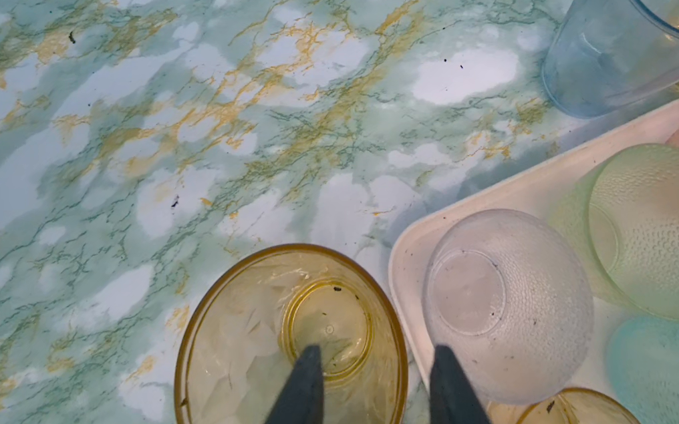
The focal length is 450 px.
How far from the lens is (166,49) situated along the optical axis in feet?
1.14

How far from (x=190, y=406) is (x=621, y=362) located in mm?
234

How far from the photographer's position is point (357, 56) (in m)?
0.33

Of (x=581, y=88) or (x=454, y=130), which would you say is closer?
(x=581, y=88)

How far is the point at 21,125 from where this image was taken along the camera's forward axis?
34.9cm

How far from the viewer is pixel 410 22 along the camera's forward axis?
0.33m

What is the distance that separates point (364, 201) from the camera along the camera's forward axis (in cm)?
32.2

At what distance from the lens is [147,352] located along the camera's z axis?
1.061ft

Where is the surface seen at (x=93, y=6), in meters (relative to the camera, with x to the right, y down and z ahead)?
(-0.199, -0.159, 0.357)

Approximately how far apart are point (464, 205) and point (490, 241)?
0.320 feet

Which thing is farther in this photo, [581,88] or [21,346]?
[21,346]

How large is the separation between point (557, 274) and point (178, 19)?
0.32m

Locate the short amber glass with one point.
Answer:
[240, 366]

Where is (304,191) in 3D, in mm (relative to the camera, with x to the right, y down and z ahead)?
(-23, -17, 326)

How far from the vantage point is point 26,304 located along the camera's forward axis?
1.094 ft

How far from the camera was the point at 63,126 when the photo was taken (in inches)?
13.65

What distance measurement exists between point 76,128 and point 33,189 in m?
0.05

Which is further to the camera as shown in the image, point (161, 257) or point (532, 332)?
point (161, 257)
